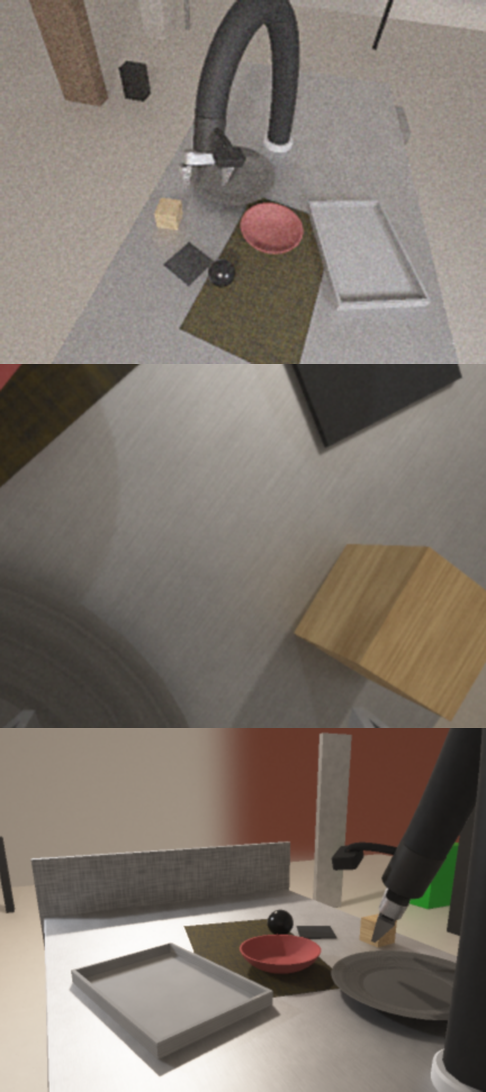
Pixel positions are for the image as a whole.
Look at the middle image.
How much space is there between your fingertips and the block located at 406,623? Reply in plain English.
roughly 8.7 centimetres

